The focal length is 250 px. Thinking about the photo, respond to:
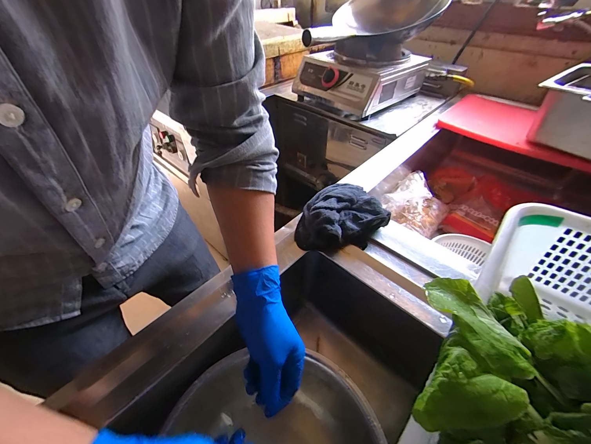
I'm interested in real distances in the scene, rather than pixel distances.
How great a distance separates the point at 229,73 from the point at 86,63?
0.407 feet

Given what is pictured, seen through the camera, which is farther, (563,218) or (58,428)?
(563,218)

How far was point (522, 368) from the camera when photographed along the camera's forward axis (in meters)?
0.20

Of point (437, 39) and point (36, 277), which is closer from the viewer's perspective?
point (36, 277)

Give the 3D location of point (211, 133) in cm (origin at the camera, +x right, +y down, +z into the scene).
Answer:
(-9.5, -10.0, 28.0)

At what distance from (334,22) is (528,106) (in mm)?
748

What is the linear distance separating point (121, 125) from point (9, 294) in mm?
308

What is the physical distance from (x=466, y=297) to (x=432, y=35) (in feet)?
4.25

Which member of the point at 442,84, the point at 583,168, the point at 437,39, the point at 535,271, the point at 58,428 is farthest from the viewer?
the point at 437,39

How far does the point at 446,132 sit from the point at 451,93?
200 millimetres

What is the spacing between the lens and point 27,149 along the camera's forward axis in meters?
0.14

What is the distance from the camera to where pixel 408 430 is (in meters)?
0.17

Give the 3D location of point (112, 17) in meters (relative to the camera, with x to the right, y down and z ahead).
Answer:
(-0.100, -0.111, 0.135)

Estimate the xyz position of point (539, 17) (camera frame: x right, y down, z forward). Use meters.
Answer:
(0.762, -0.637, 0.775)

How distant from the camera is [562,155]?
0.68m

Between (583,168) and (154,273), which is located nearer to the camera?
(154,273)

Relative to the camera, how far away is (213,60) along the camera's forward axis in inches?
8.89

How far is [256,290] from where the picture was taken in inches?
11.31

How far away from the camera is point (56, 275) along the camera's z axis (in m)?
0.30

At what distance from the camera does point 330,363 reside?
14.59 inches

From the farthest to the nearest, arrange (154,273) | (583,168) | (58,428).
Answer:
(583,168), (154,273), (58,428)

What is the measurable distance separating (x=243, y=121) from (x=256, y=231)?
0.13 m

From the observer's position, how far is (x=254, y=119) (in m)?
0.29
